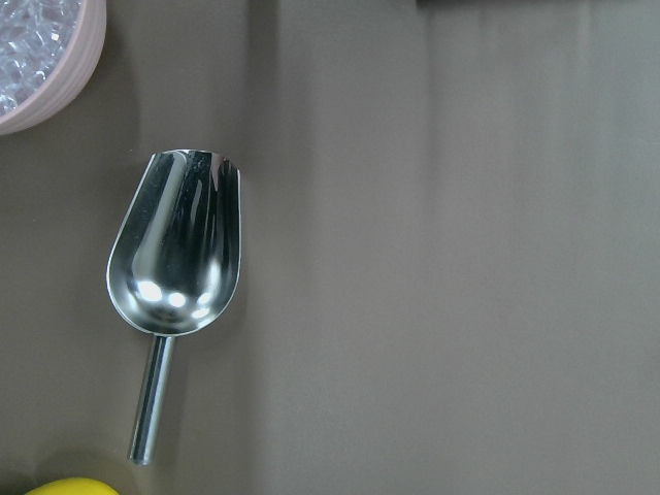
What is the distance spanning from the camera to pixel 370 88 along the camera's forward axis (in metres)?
0.392

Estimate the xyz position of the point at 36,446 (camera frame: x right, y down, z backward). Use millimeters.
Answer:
(-249, 169, -401)

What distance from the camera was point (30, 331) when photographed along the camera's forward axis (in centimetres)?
39.7

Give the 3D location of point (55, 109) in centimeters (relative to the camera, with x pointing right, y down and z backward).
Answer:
(-19.8, -9.8, -34.1)

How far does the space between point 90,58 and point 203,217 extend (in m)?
0.136

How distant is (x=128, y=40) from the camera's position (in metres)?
0.387

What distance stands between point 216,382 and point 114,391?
8.5 cm

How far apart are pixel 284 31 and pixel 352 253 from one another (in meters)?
0.190

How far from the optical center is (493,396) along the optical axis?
40.5 centimetres

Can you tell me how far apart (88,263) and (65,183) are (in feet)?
0.225

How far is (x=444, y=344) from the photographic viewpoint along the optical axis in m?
0.402

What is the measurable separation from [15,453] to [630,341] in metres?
0.530

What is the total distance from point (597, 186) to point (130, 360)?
0.417m

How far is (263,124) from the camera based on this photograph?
1.285 ft

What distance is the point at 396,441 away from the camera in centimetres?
40.5

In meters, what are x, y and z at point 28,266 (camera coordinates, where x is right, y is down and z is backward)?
(-0.251, 0.017, -0.394)

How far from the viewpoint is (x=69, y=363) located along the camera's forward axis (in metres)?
0.398

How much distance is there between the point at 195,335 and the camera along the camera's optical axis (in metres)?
0.398
